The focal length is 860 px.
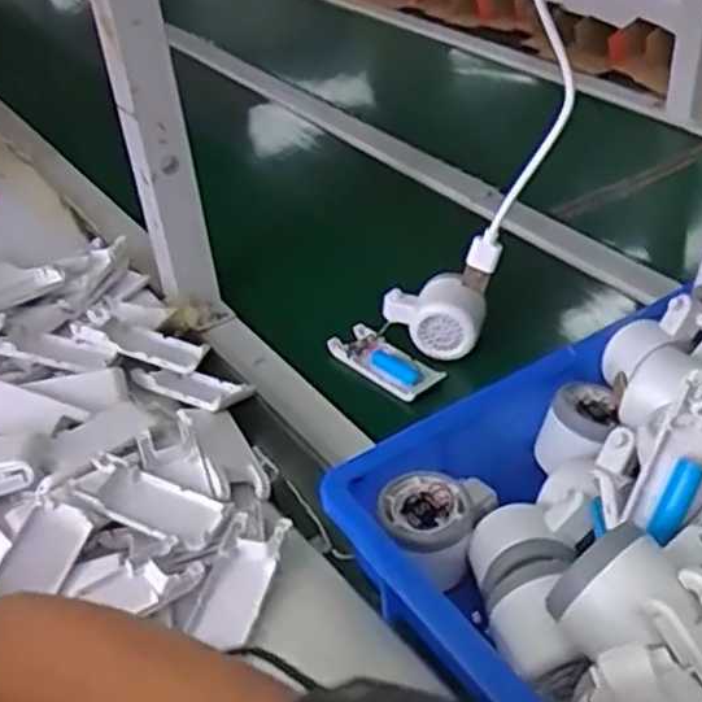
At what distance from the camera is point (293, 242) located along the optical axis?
1.39m

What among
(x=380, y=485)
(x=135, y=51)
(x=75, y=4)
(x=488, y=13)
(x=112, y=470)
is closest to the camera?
(x=380, y=485)

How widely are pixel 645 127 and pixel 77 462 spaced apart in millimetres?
848

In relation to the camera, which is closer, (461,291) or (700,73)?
(461,291)

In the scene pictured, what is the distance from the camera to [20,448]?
1.955ft

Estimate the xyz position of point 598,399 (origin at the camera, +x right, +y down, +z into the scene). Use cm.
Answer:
(17.1, 3.3, 58.5)

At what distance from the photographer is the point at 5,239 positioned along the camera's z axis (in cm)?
90.3

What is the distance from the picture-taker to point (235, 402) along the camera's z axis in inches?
25.94

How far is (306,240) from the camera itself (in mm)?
1387

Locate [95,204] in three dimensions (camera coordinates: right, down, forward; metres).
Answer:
(-0.298, -0.171, 1.028)

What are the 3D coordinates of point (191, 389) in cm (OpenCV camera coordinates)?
(-12.5, 3.1, 69.0)

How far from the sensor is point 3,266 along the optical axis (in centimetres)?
84.2

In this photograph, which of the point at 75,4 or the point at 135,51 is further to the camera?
the point at 75,4

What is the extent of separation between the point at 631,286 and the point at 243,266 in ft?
2.25

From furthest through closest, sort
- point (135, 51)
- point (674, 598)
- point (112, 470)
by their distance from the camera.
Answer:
point (135, 51), point (112, 470), point (674, 598)

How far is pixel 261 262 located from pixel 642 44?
66.0 centimetres

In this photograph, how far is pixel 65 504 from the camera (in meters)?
0.56

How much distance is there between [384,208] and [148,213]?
63.3 centimetres

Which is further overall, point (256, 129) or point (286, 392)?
point (256, 129)

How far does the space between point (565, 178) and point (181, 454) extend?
74.2cm

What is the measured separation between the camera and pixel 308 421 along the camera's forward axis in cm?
70.9

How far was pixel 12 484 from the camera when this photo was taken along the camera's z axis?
1.873ft

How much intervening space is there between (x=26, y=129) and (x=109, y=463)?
2.280 ft
